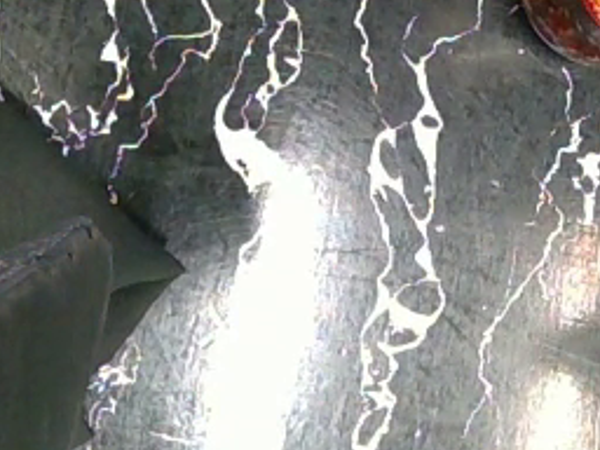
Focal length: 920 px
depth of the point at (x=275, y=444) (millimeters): 318
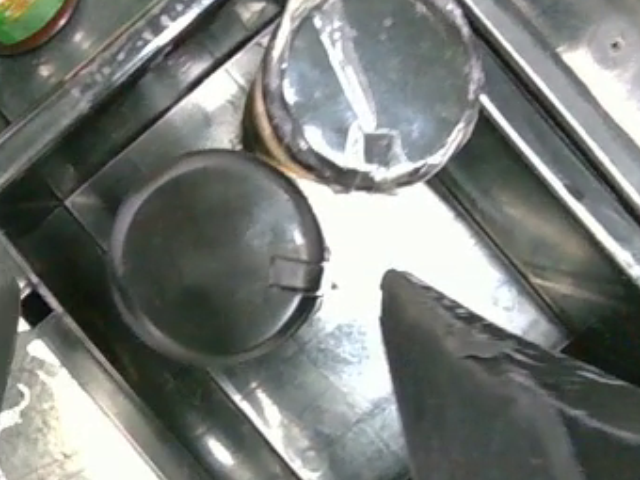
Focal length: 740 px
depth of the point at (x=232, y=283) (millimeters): 134
